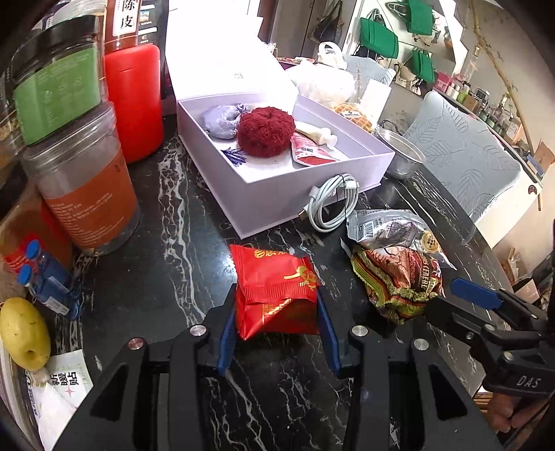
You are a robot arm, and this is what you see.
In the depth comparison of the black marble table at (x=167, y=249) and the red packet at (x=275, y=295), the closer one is the red packet.
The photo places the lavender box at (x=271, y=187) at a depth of 16 centimeters.
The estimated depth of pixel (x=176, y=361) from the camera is 6 centimeters.
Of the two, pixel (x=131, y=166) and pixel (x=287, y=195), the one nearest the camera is pixel (x=287, y=195).
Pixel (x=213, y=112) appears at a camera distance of 26 centimeters.
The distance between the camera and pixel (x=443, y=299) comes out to 10 centimeters.
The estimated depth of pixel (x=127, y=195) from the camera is 14 centimeters.
